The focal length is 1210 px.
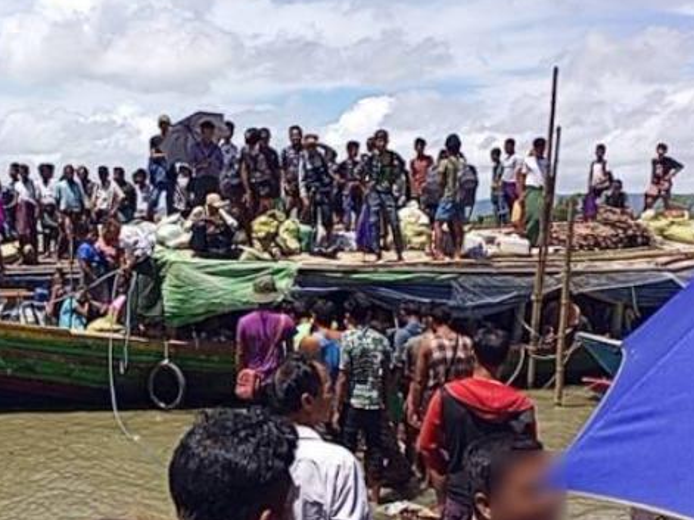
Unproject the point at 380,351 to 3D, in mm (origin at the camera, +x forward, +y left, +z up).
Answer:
(8257, -228, -619)

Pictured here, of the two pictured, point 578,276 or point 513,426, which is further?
point 578,276

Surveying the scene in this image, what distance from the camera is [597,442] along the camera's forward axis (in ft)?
6.86

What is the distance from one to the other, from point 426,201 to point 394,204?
1.74ft

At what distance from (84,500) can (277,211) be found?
21.8 feet

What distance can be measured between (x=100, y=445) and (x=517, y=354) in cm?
558

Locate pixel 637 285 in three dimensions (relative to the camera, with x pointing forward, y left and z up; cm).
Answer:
(1599, -372, -32)

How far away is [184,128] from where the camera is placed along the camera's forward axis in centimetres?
1669

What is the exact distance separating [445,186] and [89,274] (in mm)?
4918

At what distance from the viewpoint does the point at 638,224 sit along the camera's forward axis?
1869cm

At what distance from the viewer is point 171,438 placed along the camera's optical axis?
496 inches

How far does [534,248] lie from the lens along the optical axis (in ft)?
56.6

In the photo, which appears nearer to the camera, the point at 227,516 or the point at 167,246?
the point at 227,516

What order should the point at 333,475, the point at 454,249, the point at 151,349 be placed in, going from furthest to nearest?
the point at 454,249 → the point at 151,349 → the point at 333,475

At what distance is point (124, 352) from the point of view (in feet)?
44.1

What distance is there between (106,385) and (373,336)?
20.2ft

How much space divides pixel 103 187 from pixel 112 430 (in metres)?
6.47

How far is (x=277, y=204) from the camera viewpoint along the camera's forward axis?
1640cm

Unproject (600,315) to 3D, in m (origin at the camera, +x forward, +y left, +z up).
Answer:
(16.43, -3.35, -0.74)

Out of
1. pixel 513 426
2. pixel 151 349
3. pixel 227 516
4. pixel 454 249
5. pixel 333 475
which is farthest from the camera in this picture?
pixel 454 249

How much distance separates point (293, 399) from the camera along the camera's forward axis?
13.8 ft

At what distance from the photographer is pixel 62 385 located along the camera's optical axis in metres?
13.6

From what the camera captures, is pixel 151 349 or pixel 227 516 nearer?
pixel 227 516
